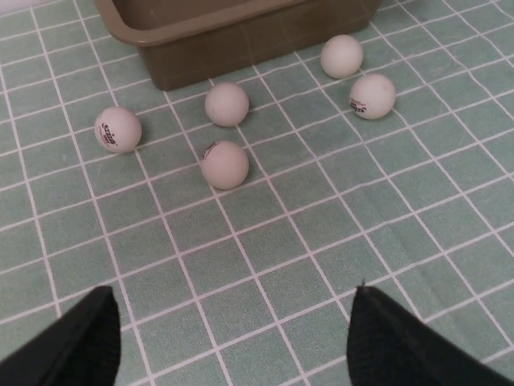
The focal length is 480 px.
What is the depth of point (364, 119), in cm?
45.2
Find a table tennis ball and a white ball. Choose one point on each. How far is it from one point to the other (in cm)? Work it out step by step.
Table tennis ball: at (373, 90), depth ≈ 42.5 cm
White ball: at (225, 98), depth ≈ 42.3 cm
Offset across the image ≈ 13.0 cm
Depth offset = 42.5 - 42.3 = 0.2 cm
Distance = √(offset across the image² + depth offset²) = √(13.0² + 0.2²) = 13.0 cm
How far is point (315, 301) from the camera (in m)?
0.357
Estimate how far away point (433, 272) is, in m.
0.369
